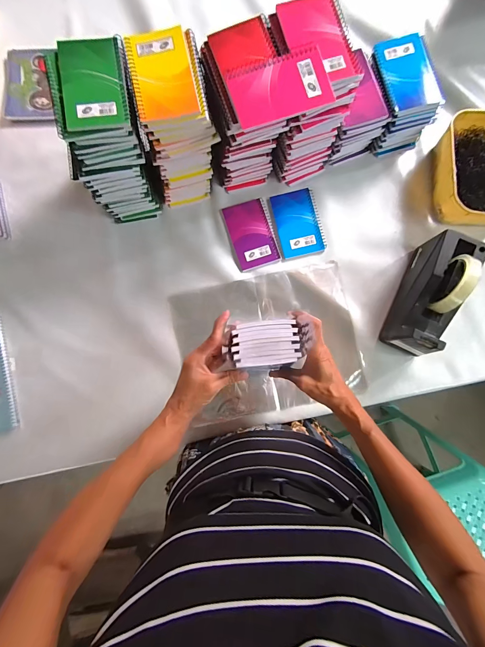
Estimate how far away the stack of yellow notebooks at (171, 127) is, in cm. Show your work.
Endpoints: (155, 31), (196, 202)
Real span ≈ 29.7 cm
Span in the image = sqrt((196 - 155)^2 + (202 - 31)^2) = 176 px
Focal length ≈ 280 px
Depth = focal length * real span / span in the image = 280 * 29.7 / 176 = 47.2 cm
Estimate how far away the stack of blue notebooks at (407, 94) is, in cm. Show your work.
Endpoints: (407, 34), (407, 150)
Real span ≈ 21.7 cm
Span in the image = 150 - 34 = 116 px
Depth = focal length * real span / span in the image = 280 * 21.7 / 116 = 52.4 cm
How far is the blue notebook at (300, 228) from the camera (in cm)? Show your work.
Endpoints: (288, 192), (305, 256)
Real span ≈ 13.2 cm
Span in the image = sqrt((305 - 288)^2 + (256 - 192)^2) = 66 px
Depth = focal length * real span / span in the image = 280 * 13.2 / 66 = 56.0 cm
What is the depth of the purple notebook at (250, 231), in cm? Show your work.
Endpoints: (241, 203), (260, 267)
Real span ≈ 13.3 cm
Span in the image = sqrt((260 - 241)^2 + (267 - 203)^2) = 67 px
Depth = focal length * real span / span in the image = 280 * 13.3 / 67 = 55.6 cm
